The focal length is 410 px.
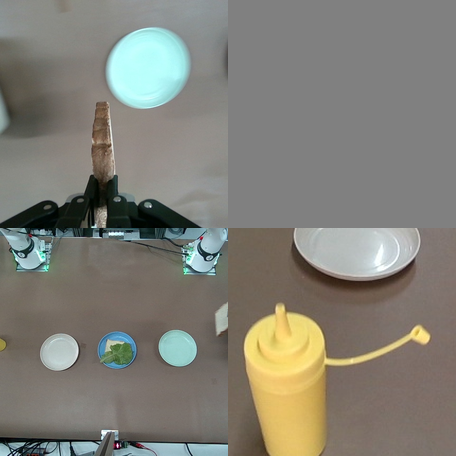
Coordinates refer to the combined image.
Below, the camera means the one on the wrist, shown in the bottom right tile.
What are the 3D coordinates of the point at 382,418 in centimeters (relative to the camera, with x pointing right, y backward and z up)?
(4.5, -46.3, -8.4)

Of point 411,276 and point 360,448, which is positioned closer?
point 360,448

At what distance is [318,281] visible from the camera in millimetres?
598

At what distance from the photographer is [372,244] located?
647 millimetres

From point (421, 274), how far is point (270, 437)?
351mm

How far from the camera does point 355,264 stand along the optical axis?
2.021 feet

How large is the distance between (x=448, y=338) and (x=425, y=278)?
0.12 meters

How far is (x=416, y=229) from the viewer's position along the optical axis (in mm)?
655

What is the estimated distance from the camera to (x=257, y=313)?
1.829ft

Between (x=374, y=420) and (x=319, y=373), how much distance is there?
0.538 feet

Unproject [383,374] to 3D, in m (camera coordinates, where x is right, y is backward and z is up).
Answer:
(0.050, -0.499, -0.039)

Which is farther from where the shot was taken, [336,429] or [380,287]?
[380,287]

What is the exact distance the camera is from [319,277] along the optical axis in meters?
0.60

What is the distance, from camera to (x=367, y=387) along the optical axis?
48.7cm

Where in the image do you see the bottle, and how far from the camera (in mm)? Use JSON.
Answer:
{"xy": [285, 389], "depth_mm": 313}

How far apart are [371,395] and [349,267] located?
218mm

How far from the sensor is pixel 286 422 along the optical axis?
35.0 cm
